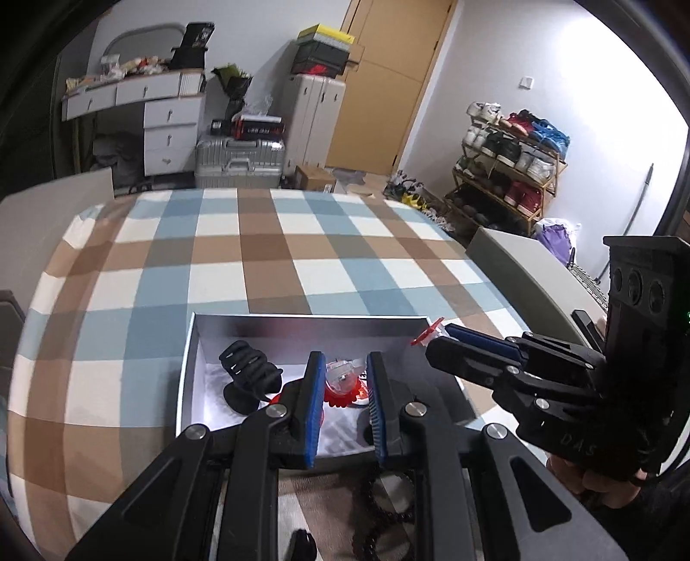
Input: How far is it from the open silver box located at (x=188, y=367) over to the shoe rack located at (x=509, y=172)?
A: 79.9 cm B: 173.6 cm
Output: B
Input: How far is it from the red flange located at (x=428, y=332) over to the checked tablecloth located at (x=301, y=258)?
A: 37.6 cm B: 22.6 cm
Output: B
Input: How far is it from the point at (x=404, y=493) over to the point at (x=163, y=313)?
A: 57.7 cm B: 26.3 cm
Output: B
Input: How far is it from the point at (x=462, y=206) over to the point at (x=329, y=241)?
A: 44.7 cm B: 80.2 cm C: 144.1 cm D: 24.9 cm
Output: C
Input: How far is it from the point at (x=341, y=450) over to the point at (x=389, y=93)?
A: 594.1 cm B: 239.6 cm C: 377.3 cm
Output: B
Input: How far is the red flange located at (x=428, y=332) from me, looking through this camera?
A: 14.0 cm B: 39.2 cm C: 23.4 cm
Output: A
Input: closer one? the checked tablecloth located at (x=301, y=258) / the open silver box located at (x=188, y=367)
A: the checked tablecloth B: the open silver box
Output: B
